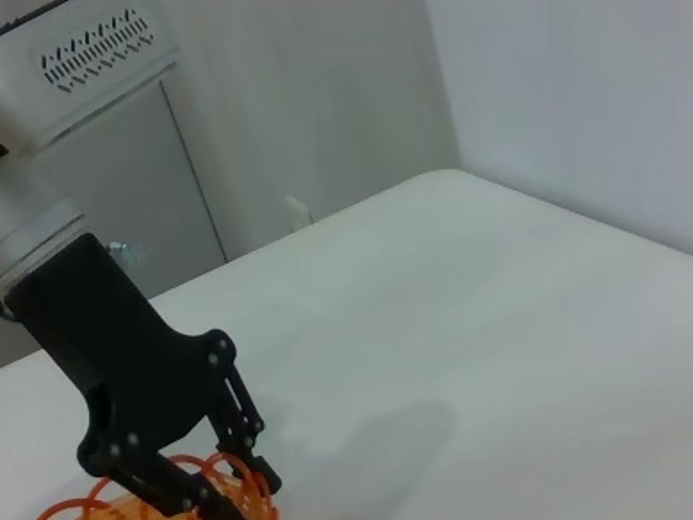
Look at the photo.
Along the viewing direction, how far away is the spot at [570, 237]?
A. 207.4 centimeters
B. 73.7 centimeters
C. 123.6 centimeters
B
quick check: the spot at [227, 57] or the spot at [81, 18] closer to cam?
A. the spot at [81, 18]
B. the spot at [227, 57]
A
At what distance from the camera does the spot at [138, 426] appear?
A. 72.9 centimeters
B. 42.9 centimeters
B
Could you estimate how far the spot at [52, 399] is from the camera?
A. 71.1 centimeters
B. 50.5 centimeters
C. 35.8 centimeters
D. 100.1 centimeters
A
